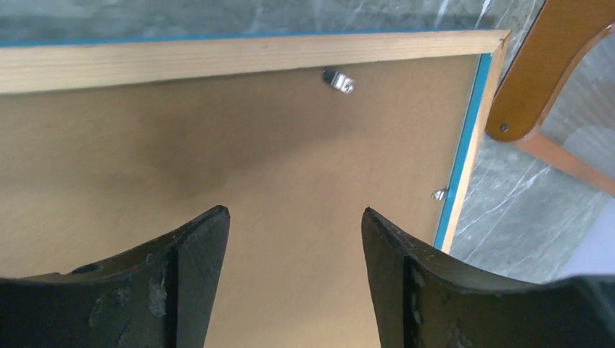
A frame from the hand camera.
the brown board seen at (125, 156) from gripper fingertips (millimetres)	82
